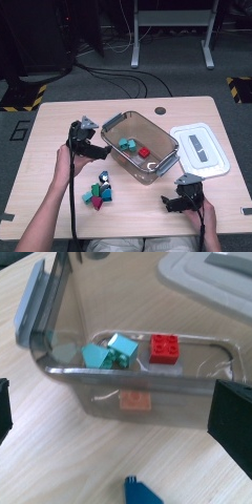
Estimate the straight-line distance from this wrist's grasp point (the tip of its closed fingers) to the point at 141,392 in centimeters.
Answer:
3.7

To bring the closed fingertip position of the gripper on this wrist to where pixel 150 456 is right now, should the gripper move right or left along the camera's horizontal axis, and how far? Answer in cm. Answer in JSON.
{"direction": "right", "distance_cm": 3.4}

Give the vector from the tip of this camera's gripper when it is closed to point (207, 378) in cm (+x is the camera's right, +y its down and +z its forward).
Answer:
(5.7, -0.7, 3.4)

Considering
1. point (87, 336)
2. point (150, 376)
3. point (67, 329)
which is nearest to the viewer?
point (150, 376)

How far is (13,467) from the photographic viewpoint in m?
0.23

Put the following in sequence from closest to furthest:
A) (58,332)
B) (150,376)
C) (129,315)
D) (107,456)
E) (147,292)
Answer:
(150,376), (58,332), (107,456), (129,315), (147,292)

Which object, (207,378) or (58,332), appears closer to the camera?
(207,378)

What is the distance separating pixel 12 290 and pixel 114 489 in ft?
1.11

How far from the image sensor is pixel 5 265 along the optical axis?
130.8 centimetres

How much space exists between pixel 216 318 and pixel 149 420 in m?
0.19

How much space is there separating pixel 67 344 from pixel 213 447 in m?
0.19

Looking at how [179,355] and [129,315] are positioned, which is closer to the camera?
[179,355]

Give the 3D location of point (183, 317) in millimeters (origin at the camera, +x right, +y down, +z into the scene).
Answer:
(80, -86, 344)

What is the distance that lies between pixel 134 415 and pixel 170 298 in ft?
0.65

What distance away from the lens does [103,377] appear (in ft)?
0.47

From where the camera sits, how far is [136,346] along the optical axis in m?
0.27

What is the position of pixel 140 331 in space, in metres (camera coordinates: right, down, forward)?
(0.018, -0.065, 0.325)

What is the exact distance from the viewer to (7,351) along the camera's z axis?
0.969 feet

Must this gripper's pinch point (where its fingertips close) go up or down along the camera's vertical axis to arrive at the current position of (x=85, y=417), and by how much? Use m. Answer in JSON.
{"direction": "down", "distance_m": 0.038}

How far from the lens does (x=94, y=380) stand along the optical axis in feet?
0.47

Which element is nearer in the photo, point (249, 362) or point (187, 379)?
point (187, 379)

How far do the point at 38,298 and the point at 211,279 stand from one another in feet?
0.93

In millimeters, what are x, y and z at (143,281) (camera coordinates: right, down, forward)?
(26, -152, 370)

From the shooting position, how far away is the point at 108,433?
0.835 ft

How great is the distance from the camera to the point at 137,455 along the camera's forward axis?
24.6cm

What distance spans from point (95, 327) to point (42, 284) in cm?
12.3

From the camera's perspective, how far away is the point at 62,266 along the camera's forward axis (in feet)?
0.65
